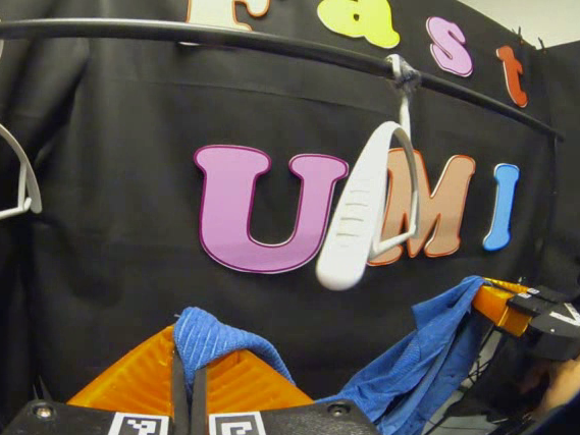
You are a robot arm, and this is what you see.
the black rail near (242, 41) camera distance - 21 centimeters
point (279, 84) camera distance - 63 centimeters
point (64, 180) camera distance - 51 centimeters
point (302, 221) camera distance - 68 centimeters
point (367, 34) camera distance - 69 centimeters
